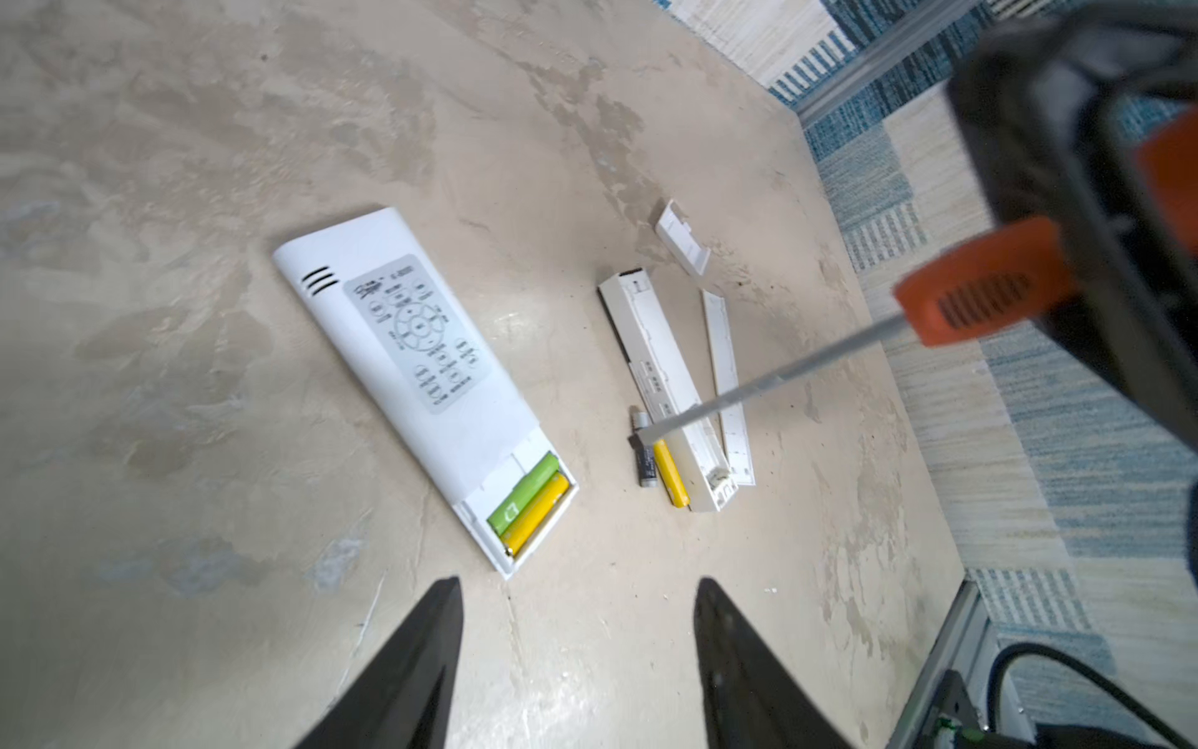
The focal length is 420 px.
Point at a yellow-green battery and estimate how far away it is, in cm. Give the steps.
Pixel: (543, 472)
Edge pixels: (492, 528), (555, 455)
Size in pixels = √((555 − 492)² + (528 − 455)²) = 96 px
True size ≈ 4.3 cm
Distance from the camera = focal length × true size / size in pixels = 420 × 4.3 / 96 = 18.8 cm
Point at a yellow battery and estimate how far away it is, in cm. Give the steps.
Pixel: (526, 523)
Edge pixels: (505, 549), (565, 478)
Size in pixels = √((565 − 505)² + (549 − 478)²) = 93 px
True size ≈ 4.1 cm
Distance from the camera = focal length × true size / size in pixels = 420 × 4.1 / 93 = 18.5 cm
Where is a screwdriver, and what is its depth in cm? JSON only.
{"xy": [1000, 279], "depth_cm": 10.1}
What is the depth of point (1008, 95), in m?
0.084
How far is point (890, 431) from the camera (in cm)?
54.7
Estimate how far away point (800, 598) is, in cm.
31.9
